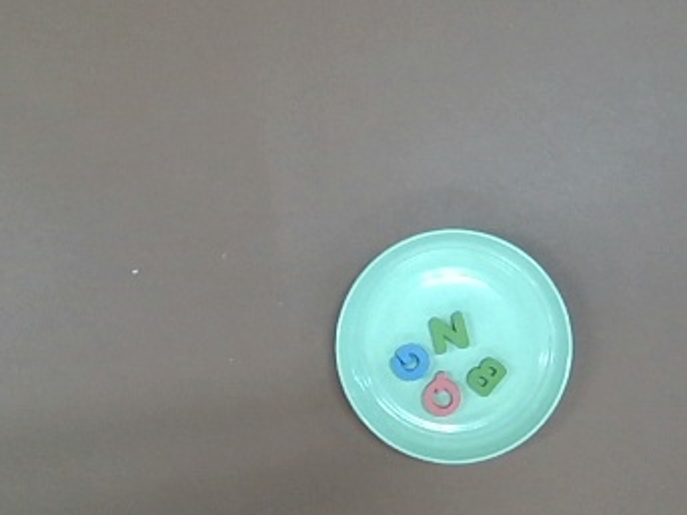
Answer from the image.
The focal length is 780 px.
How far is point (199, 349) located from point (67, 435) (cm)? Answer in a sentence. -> The vector from point (199, 349) to point (67, 435) has a length of 14.8 cm.
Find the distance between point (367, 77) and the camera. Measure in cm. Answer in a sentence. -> From where the picture was taken, point (367, 77) is about 68.0 cm away.
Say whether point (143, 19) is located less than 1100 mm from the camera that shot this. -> yep
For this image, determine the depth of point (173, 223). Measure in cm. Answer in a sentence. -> Point (173, 223) has a depth from the camera of 69.9 cm.
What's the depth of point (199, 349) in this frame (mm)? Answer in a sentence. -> From the viewpoint of this photo, point (199, 349) is 697 mm away.
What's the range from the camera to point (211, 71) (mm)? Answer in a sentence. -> The distance from the camera to point (211, 71) is 695 mm.
